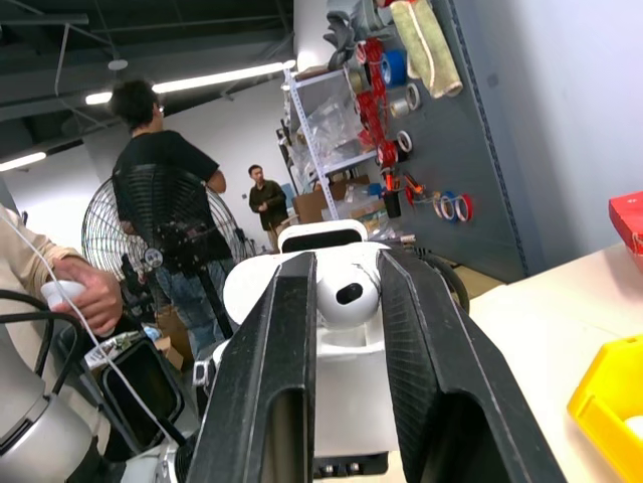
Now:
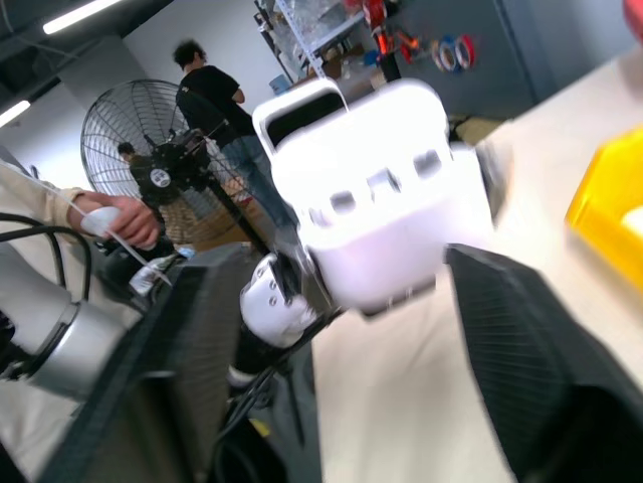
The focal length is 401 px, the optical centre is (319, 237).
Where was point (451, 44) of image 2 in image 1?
[452, 199]
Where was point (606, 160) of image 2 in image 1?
[610, 358]
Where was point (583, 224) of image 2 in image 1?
[586, 419]
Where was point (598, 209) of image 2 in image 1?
[602, 407]
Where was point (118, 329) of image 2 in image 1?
[83, 434]
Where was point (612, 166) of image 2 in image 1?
[615, 365]
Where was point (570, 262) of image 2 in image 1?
[569, 455]
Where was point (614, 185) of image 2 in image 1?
[616, 384]
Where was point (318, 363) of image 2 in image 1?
out of view
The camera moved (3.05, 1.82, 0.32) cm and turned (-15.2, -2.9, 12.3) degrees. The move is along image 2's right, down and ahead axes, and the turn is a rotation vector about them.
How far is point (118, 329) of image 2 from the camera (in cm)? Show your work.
Match in image 1: (83, 434)
Lens distortion: small
Without the rotation = (83, 434) rotated by (15.2, 2.9, -12.3) degrees = (161, 349)
Parallax in x = 161 - 118 = 43 px
Pixels from centre = 161 - 319 = -158 px
Depth = (focal length × move right - pixels from centre × move ahead) / parallax = (401 × 3.05 - (-158) × 0.32) / 43 = (1223.05 - (-50.56)) / 43 = 1273.61 / 43 = 29.6 cm
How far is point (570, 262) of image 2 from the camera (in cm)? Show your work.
Match in image 1: (569, 455)
Lens distortion: small
Without the rotation = (569, 455) rotated by (15.2, 2.9, -12.3) degrees = (604, 283)
Parallax in x = 604 - 570 = 34 px
Pixels from centre = 604 - 319 = 285 px
Depth = (focal length × move right - pixels from centre × move ahead) / parallax = (401 × 3.05 - 285 × 0.32) / 34 = (1223.05 - 91.2) / 34 = 1131.85 / 34 = 33.3 cm
